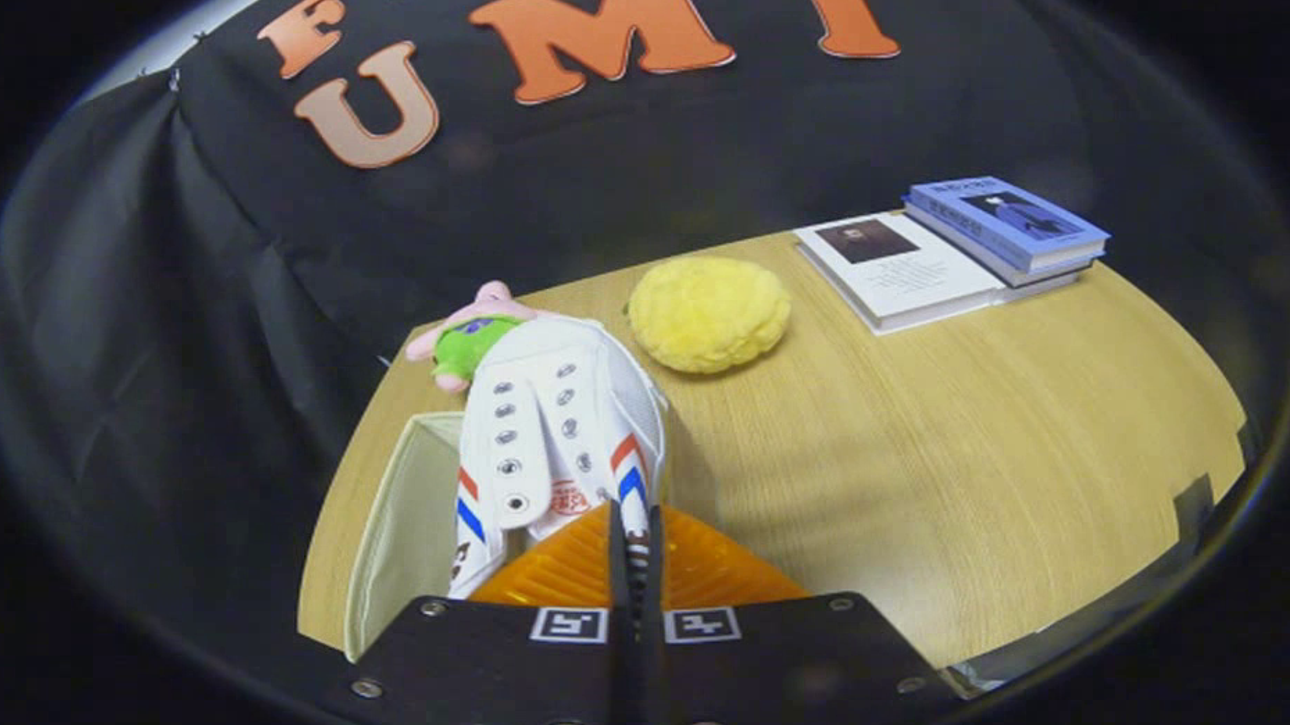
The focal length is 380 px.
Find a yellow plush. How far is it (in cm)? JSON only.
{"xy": [710, 307], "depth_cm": 31.7}
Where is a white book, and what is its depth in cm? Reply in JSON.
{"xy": [900, 272], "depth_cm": 34.7}
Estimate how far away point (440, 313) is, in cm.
65.7
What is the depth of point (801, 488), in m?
0.240
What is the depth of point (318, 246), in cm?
53.4
